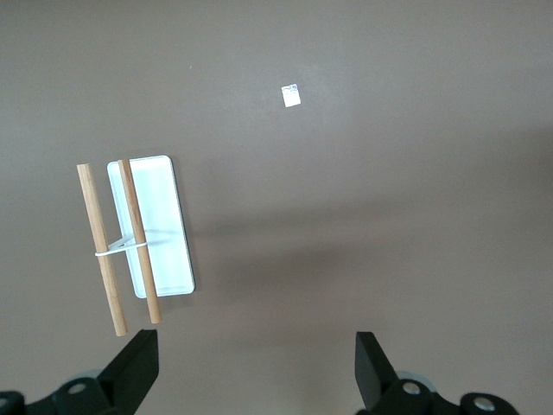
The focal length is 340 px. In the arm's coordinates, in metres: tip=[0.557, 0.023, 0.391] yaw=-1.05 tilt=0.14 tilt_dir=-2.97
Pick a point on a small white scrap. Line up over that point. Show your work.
Small white scrap: at (290, 94)
Where the gripper would land: (284, 195)
Error right in the image ≈ 0.012 m
Error up in the image ≈ 0.160 m
Image right, in the arm's axes = (cos(yaw), sin(yaw)) = (cos(-1.05), sin(-1.05)) = (0.498, -0.867)
Image up, in the arm's axes = (-sin(yaw), cos(yaw)) = (0.867, 0.498)
Move = error right * image right + error up * image up = 0.012 * (0.498, -0.867) + 0.160 * (0.867, 0.498) = (0.145, 0.069) m
New position = tip + move = (0.557, 0.023) + (0.145, 0.069) = (0.702, 0.092) m
Distance to move = sqrt(0.145^2 + 0.069^2) = 0.161 m
Already lined up (within 0.02 m)? 0.161 >= 0.02, so no
